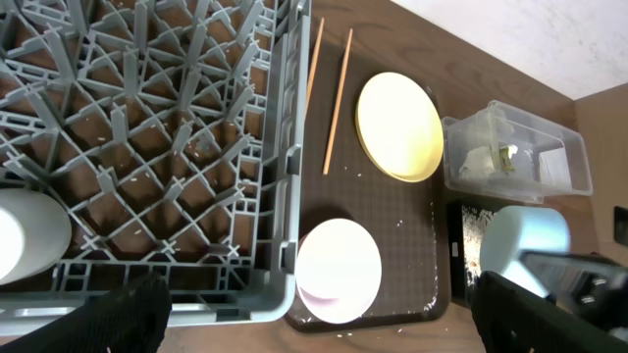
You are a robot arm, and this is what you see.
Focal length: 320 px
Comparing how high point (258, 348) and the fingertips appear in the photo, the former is lower.
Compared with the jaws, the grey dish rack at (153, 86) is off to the left.
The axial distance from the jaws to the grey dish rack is 28.5 cm.
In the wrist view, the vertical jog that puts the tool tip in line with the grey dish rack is 0.8 cm up.
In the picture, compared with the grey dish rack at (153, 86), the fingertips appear lower.
